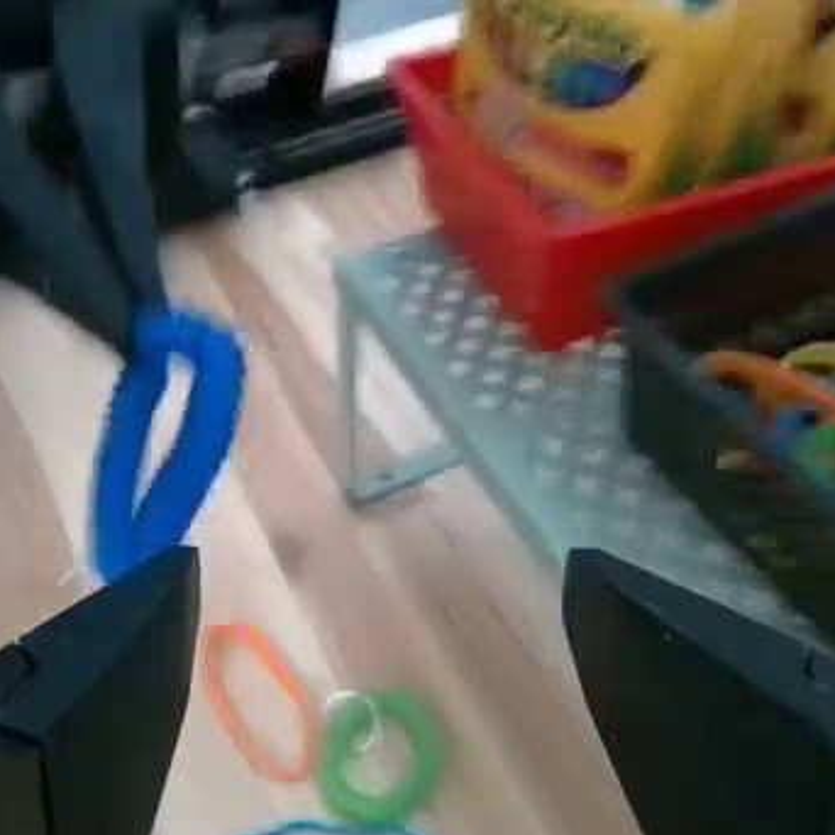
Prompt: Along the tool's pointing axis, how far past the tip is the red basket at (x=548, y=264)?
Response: 0.125 meters.

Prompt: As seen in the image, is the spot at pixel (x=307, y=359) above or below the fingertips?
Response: Above.

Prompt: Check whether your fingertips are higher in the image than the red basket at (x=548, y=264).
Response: No.

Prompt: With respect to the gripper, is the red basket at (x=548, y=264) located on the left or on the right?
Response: Right.

